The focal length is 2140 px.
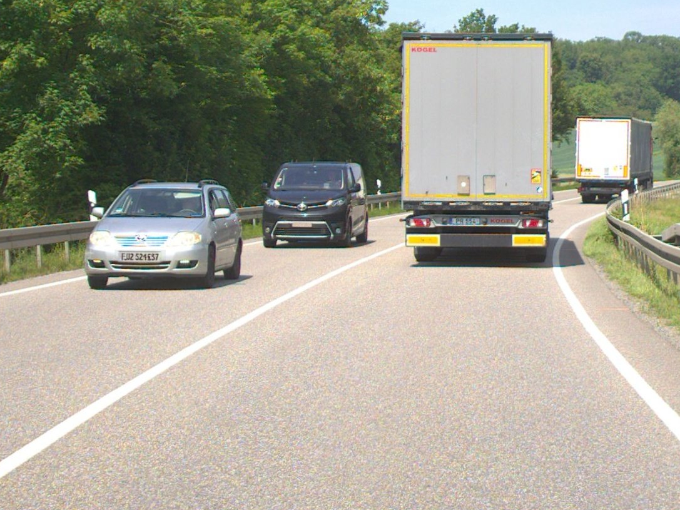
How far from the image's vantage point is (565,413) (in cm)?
1425

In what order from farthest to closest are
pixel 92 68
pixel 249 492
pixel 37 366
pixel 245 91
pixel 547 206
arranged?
pixel 245 91 → pixel 92 68 → pixel 547 206 → pixel 37 366 → pixel 249 492

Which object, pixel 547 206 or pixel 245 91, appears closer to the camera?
pixel 547 206

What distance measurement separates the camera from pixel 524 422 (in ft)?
44.7

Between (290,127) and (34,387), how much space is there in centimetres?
5983

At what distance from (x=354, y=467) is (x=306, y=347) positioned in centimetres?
800

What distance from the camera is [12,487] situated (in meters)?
10.7

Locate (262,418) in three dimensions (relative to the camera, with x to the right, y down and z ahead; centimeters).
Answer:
(-50, 105, 1392)

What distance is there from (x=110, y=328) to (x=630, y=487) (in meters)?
11.9

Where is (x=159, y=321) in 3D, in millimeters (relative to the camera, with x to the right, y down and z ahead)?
(-1945, 709, 23204)

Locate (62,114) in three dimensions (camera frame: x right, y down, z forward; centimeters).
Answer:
(-688, -346, 5341)

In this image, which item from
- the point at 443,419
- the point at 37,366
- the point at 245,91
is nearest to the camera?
the point at 443,419

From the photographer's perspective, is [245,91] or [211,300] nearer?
[211,300]

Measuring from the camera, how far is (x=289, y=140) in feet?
258

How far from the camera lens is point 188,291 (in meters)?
28.9

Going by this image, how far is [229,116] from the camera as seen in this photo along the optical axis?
7037cm

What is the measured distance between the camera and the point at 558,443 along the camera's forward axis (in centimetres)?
1262

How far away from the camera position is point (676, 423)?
1354cm

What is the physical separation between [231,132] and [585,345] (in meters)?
48.8

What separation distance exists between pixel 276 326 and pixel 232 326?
45 centimetres

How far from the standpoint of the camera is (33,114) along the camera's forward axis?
5311cm

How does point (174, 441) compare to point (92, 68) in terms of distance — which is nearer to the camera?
point (174, 441)

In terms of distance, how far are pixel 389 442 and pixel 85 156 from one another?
132ft
